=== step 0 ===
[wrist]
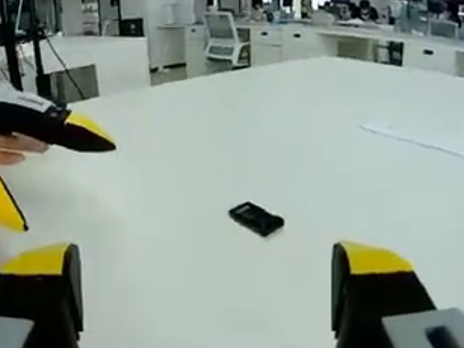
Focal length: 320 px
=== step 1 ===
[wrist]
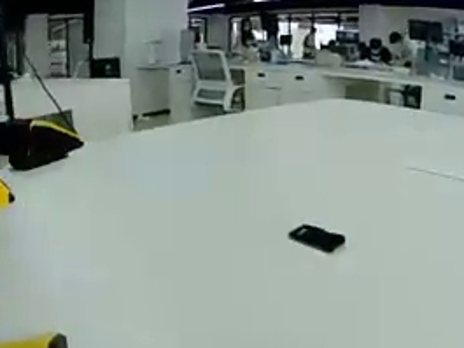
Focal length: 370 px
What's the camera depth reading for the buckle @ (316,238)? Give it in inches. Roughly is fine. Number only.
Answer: 11
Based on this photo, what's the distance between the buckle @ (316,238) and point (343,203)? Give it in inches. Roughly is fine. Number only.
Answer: 3
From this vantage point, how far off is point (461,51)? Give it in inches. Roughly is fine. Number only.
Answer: 157
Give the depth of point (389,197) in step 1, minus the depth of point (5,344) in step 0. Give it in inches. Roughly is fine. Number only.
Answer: 13
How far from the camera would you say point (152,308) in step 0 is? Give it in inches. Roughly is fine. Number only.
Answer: 7
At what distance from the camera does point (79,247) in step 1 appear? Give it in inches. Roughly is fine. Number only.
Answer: 11
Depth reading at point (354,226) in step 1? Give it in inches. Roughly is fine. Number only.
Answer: 12
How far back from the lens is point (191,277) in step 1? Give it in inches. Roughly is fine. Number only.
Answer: 10
